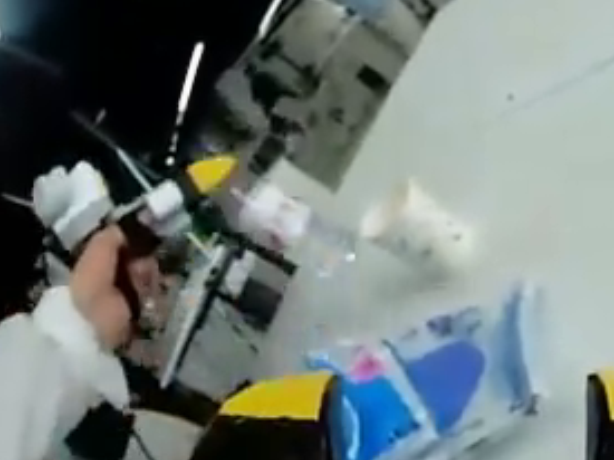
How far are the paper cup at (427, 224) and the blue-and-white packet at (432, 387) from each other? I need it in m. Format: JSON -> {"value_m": 0.137}
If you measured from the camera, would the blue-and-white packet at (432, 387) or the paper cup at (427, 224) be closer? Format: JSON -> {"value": "blue-and-white packet"}
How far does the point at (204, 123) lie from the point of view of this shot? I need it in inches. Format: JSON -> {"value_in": 211.7}
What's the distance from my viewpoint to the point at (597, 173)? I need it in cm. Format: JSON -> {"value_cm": 28.9}
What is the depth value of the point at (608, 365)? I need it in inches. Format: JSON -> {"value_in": 8.2}
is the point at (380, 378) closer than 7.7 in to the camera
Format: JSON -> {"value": false}
